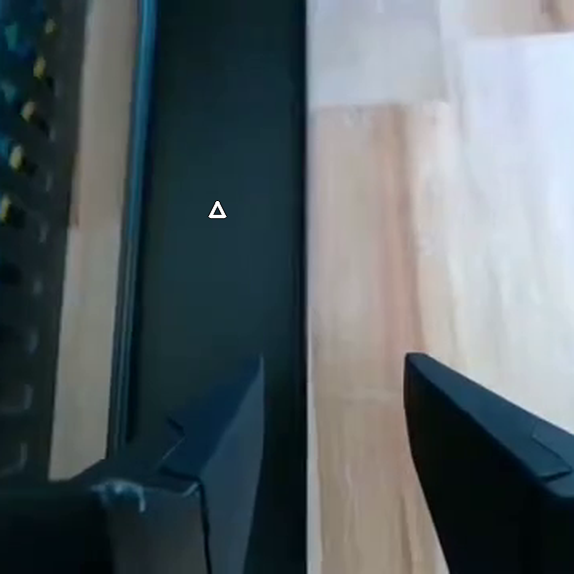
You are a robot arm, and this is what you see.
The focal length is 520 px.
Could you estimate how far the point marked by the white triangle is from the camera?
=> approx. 6.0 inches
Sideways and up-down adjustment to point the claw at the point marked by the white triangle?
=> 1.2 inches left, then 0.9 inches up
